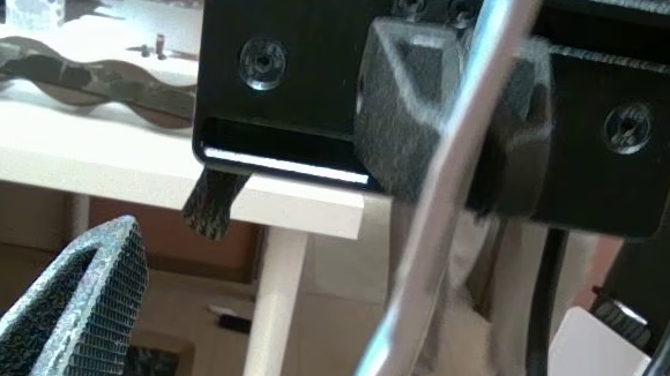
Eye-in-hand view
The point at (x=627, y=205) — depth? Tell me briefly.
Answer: 0.159 m or so.
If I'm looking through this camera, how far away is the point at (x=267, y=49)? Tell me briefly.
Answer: About 0.173 m from the camera.
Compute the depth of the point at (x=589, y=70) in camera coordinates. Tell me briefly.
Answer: About 0.154 m.
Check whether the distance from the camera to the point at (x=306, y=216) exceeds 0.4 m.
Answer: Yes
